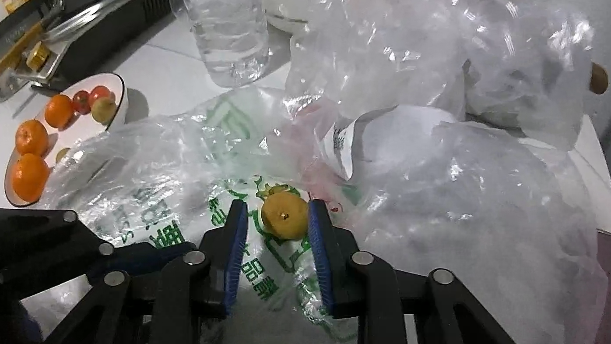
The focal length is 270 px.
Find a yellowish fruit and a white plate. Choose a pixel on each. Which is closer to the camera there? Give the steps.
Yellowish fruit: at (284, 212), depth ≈ 13.0 cm
White plate: at (82, 127), depth ≈ 23.6 cm
Depths: 13.0 < 23.6
Answer: yellowish fruit
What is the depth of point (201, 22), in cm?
19.9
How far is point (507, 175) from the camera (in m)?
0.070
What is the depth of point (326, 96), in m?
0.134
